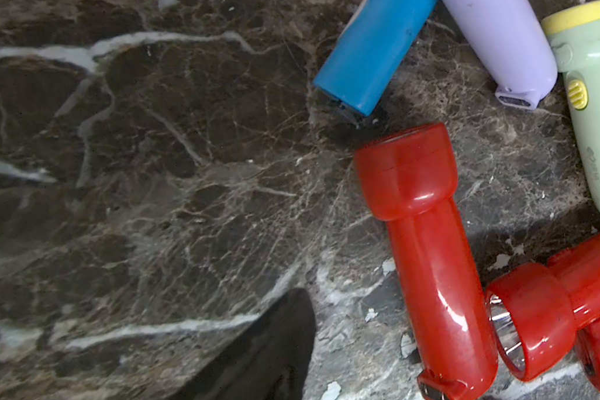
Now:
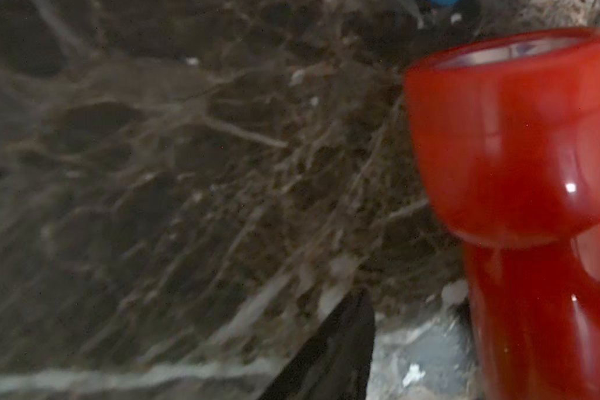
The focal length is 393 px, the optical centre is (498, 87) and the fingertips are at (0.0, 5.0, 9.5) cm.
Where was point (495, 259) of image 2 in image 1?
[397, 225]
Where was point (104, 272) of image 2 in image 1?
[212, 267]
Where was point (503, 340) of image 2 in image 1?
[407, 265]
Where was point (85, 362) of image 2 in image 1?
[204, 315]
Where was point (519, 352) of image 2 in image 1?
[412, 273]
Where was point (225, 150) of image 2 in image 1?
[267, 201]
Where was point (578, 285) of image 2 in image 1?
[435, 230]
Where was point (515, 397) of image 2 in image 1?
[414, 301]
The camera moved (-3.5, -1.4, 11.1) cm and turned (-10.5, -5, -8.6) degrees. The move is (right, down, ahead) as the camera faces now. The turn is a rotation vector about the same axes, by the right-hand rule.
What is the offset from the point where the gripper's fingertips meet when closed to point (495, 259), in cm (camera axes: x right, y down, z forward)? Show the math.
In image 1: (397, 225)
Lens distortion: small
With the camera's turn undone = (397, 225) rotated by (10.5, 5, 8.6) degrees = (423, 134)
Parallax in y = 134 - 259 = -125 px
Pixels from centre = 134 - 87 = 47 px
Depth = (focal length * move down - pixels from centre * move ahead) / parallax = (393 * (-1.4) - 47 * 11.1) / (-125) = (-550.2 - 521.7) / (-125) = -1071.9 / (-125) = 8.6 cm
Right of the camera: about -0.1 cm
Down from the camera: about 3.5 cm
From the fingertips = (right, down, depth) - fingertips = (-0.1, 3.5, 8.6) - (0.0, 5.0, 9.5) = (-0.1, -1.5, -0.9) cm
Is that point where the fingertips would close? no
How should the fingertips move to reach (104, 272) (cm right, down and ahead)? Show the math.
In image 1: (212, 267)
Lens distortion: small
With the camera's turn undone = (212, 267) rotated by (10.5, 5, 8.6) degrees = (259, 142)
Parallax in x = 259 - 104 = 155 px
Pixels from centre = 259 - 498 = -239 px
Depth = (focal length * move right - pixels from centre * move ahead) / parallax = (393 * (-3.5) - (-239) * 11.1) / 155 = (-1375.5 - (-2652.9)) / 155 = 1277.4 / 155 = 8.2 cm
Right of the camera: about -8.2 cm
Down from the camera: about 3.6 cm
From the fingertips = (right, down, depth) - fingertips = (-8.2, 3.6, 8.2) - (0.0, 5.0, 9.5) = (-8.2, -1.4, -1.3) cm
Is that point where the fingertips would close? no
